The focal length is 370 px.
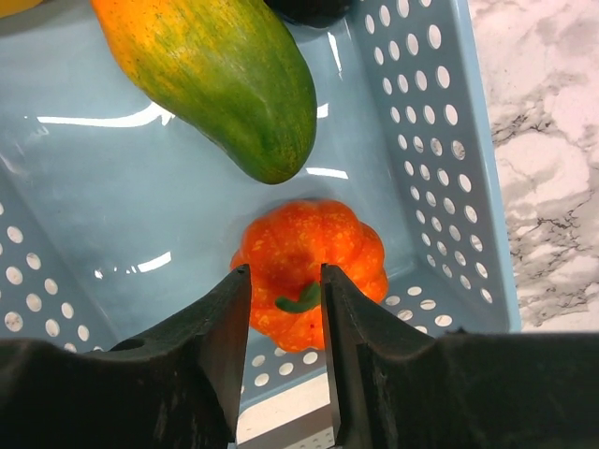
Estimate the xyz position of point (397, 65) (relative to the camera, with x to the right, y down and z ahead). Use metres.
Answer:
(0.043, -0.074, 0.167)

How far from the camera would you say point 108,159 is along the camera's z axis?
0.618ft

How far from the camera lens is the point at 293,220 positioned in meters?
0.176

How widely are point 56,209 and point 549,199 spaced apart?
308 mm

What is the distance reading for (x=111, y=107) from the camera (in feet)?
0.597

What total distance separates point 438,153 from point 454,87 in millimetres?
36

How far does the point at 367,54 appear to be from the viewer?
189mm

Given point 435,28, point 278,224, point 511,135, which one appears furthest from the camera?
point 511,135

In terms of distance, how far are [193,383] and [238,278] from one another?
6.0cm

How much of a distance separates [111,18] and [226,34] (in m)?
0.041

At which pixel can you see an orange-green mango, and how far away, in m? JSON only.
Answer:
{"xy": [225, 75], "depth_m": 0.140}

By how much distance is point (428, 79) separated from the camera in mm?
150

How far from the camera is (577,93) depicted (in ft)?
0.761

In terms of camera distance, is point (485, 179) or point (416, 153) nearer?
point (485, 179)

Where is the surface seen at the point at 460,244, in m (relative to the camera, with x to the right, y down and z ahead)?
(0.078, 0.009, 0.181)

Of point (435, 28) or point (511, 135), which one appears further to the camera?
point (511, 135)

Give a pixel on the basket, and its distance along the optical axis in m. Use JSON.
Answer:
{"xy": [430, 140], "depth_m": 0.167}

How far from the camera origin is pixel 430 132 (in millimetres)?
164

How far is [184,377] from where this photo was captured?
64 millimetres
